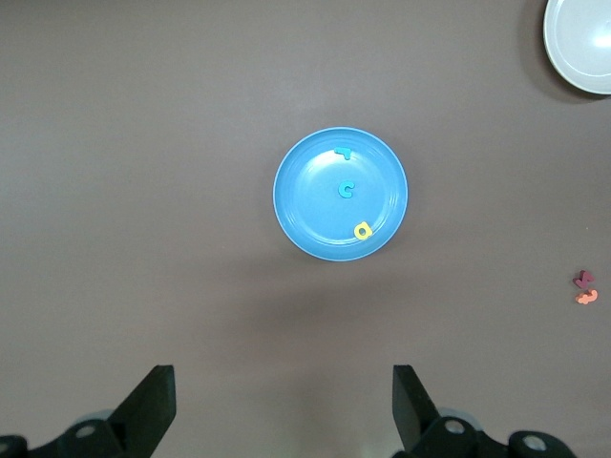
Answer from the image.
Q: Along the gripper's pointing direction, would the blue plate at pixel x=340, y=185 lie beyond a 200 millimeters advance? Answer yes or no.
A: yes
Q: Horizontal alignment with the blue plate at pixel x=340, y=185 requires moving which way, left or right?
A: right
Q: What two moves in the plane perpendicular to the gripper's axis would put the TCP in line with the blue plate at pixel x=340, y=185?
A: 58 millimeters right, then 99 millimeters up
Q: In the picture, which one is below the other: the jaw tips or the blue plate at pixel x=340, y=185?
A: the jaw tips
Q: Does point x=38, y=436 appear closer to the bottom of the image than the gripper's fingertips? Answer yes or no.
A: yes
